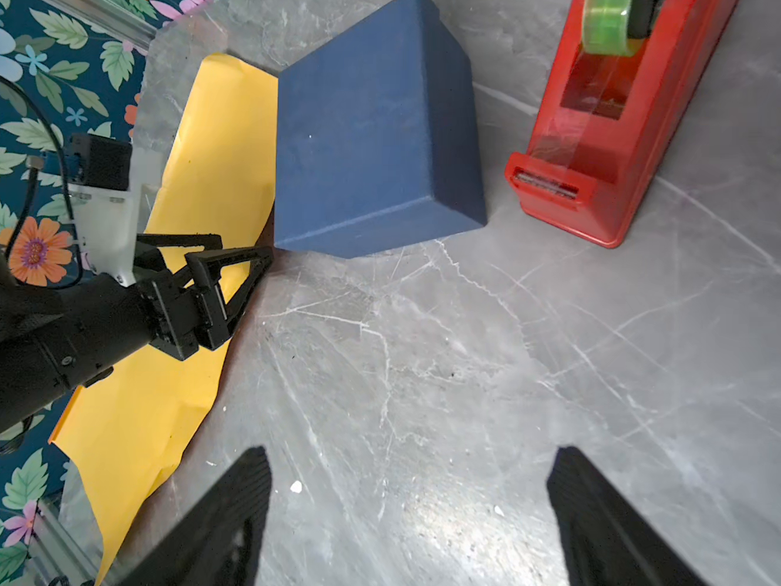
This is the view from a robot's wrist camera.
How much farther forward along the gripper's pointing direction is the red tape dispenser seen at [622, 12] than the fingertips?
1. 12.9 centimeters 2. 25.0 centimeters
1.

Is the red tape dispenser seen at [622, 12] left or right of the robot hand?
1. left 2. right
2.

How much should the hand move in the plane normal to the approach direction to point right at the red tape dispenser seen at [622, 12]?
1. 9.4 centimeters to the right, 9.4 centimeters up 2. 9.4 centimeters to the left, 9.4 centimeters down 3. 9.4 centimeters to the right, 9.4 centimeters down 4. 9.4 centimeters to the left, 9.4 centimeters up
1.

